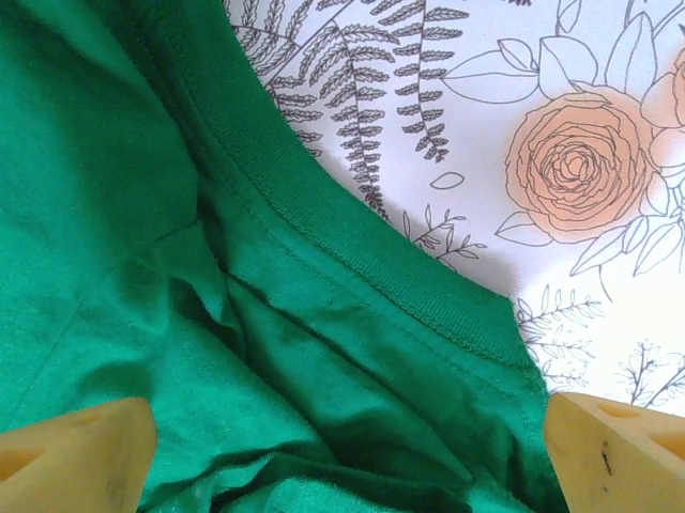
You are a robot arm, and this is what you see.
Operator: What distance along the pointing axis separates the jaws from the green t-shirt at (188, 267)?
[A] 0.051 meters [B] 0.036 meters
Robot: B
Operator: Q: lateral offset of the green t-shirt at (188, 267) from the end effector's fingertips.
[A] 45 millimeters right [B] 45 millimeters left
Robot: B
